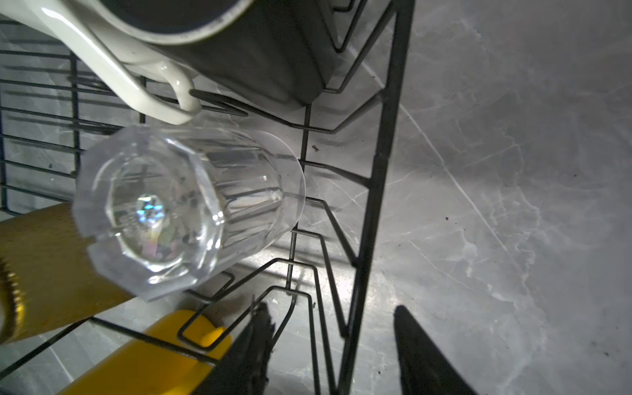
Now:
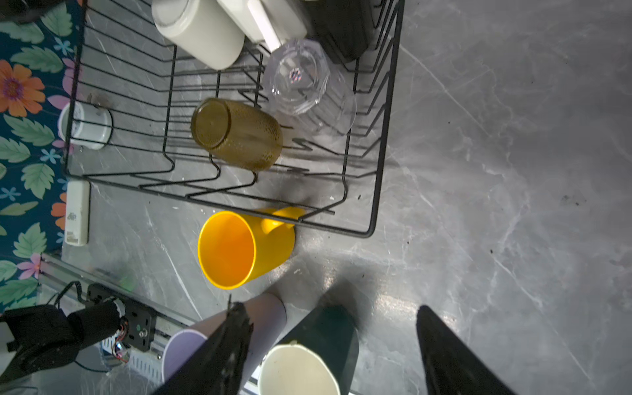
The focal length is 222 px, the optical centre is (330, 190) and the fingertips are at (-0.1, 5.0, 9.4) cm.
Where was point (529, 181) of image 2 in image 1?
[549, 317]
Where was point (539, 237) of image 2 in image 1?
[550, 387]
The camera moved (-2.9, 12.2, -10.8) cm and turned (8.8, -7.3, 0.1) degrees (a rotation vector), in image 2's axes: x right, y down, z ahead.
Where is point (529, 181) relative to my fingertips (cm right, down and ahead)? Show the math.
Match in image 1: (549, 317)
Lens distortion: small
Corrected for the turn = (549, 317) rotated by (-8.8, 7.3, -0.1) degrees = (648, 394)
Disparity in y = 394 - 181 = 213 px
Pixels from centre = 394 - 190 = 204 px
Depth = (focal length × move down - pixels from centre × move ahead) / disparity = (222 × 12.2 - 204 × (-10.8)) / 213 = (2708.4 - (-2203.2)) / 213 = 4911.6 / 213 = 23.1 cm
Right of the camera = (x - centre x) × depth / focal length = (529 - 330) × 23.1 / 222 = 20.7 cm
Down from the camera = (y - centre y) × depth / focal length = (181 - 190) × 23.1 / 222 = -0.9 cm
Offset = (right, down, depth) - fingertips = (20.7, -0.9, 23.1) - (-0.1, 5.0, 9.4) = (20.8, -5.9, 13.7) cm
Would closing now pinch that exact spot? no
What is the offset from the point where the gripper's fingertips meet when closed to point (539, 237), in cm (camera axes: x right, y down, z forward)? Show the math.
Match in image 1: (550, 387)
Lens distortion: small
Corrected for the turn = (550, 387) rotated by (-8.8, 7.3, -0.1) degrees = (670, 504)
Disparity in y = 504 - 237 = 267 px
Pixels from centre = 504 - 190 = 314 px
Depth = (focal length × move down - pixels from centre × move ahead) / disparity = (222 × 12.2 - 314 × (-10.8)) / 267 = (2708.4 - (-3391.2)) / 267 = 6099.6 / 267 = 22.8 cm
Right of the camera ≈ 21.4 cm
Down from the camera ≈ 4.5 cm
Offset = (right, down, depth) - fingertips = (21.4, 4.5, 22.8) - (-0.1, 5.0, 9.4) = (21.5, -0.5, 13.4) cm
Would closing now pinch that exact spot? no
